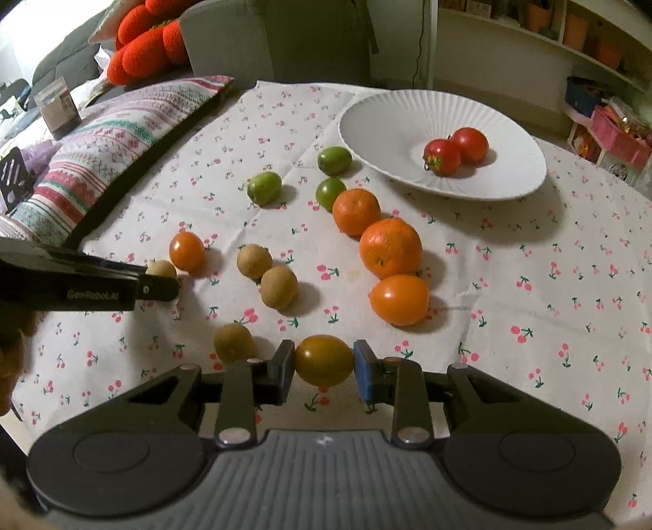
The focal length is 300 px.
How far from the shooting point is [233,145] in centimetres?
34.5

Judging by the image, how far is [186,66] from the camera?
0.494 metres

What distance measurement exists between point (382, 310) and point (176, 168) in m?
0.309

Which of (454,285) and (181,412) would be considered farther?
(454,285)

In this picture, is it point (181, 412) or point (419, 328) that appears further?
point (419, 328)

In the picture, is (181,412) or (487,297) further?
(487,297)

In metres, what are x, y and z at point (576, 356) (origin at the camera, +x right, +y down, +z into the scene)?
(0.186, 0.059, 0.160)

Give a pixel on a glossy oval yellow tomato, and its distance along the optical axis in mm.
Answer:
[324,360], 129 mm

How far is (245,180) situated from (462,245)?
0.219m

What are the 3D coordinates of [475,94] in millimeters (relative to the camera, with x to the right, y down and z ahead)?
(652, -788, 1013)

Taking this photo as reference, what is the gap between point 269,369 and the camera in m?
0.100

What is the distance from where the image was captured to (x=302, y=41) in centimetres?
45.3

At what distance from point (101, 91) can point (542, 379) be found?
1098 millimetres

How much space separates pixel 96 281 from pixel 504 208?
0.321m

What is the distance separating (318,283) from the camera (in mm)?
218

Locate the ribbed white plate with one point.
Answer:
(387,118)

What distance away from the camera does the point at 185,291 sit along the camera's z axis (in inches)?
8.82

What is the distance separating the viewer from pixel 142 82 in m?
0.503

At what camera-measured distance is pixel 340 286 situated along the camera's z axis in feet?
0.704
